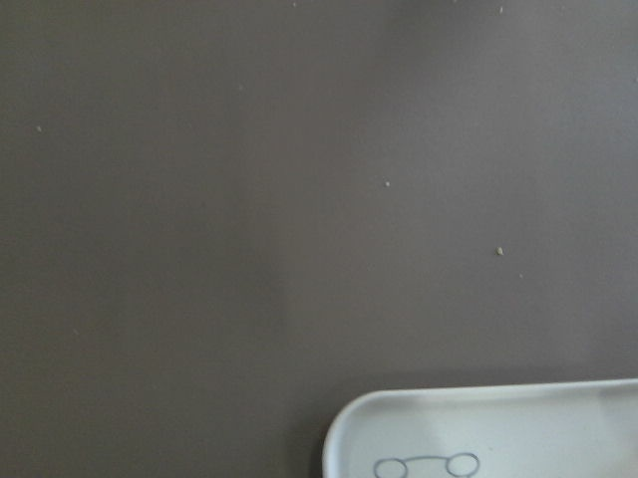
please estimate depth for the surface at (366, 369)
About 26.1 cm
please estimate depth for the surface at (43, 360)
About 24.0 cm
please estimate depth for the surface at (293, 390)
About 25.4 cm
